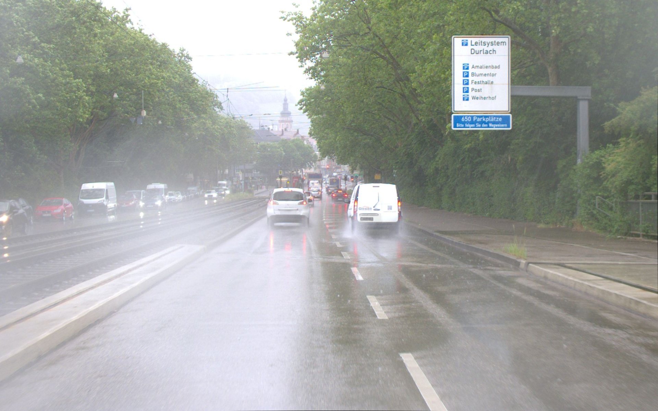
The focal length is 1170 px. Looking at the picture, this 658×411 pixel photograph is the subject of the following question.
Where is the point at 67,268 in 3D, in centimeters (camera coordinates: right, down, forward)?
(-479, 124, 2171)

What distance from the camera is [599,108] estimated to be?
39372 mm

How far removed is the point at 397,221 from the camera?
39.6m

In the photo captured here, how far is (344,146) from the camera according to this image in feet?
127

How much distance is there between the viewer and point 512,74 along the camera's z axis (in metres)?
38.4

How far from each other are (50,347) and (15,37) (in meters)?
51.2

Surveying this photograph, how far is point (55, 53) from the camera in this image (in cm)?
6703

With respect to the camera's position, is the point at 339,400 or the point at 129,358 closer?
the point at 339,400

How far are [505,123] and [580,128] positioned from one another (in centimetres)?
485

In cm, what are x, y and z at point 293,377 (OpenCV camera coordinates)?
(-27, 143, 953)

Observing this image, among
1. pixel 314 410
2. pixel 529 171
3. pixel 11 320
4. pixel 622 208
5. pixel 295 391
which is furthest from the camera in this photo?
pixel 529 171

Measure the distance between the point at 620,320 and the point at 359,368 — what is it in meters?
5.34

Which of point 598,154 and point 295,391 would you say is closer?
point 295,391

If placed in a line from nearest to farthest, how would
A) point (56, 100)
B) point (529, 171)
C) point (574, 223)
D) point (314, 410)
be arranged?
point (314, 410), point (574, 223), point (529, 171), point (56, 100)

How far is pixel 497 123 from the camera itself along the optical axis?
38392 millimetres

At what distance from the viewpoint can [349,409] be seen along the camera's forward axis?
8.08 meters

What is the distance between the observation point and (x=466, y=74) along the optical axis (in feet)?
126

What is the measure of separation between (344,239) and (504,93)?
23.3 feet

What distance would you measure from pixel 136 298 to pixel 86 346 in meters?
4.46

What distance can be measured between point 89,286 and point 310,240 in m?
32.3

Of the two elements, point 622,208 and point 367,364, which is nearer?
point 367,364

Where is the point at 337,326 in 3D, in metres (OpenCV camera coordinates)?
(0.11, 1.39, 13.12)

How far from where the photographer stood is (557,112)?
4178 centimetres
